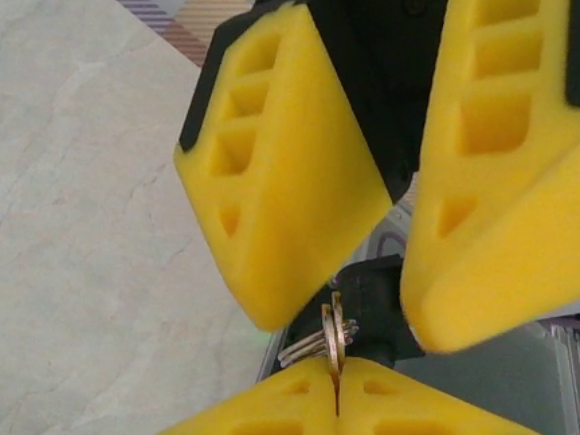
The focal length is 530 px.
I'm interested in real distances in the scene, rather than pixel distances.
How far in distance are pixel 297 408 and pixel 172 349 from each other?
1.305ft

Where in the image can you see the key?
[336,339]

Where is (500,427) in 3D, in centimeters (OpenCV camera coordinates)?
(2.7, 2.7, 6.6)

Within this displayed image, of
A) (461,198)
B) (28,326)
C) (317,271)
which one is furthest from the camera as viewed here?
(28,326)

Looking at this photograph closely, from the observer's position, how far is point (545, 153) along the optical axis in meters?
0.06

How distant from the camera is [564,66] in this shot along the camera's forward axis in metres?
0.07

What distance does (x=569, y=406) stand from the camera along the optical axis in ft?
2.55

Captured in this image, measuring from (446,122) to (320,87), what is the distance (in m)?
0.04

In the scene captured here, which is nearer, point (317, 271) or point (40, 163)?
point (317, 271)

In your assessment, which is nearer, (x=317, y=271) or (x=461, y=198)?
(x=461, y=198)

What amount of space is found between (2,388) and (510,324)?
1.240 ft

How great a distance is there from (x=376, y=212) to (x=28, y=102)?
43.9 cm

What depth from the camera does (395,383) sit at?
0.08 m

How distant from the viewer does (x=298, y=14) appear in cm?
10.5

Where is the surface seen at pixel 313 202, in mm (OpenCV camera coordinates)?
(5, -3, 101)

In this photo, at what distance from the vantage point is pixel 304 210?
9.8cm

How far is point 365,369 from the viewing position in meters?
0.09

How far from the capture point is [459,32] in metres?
0.08
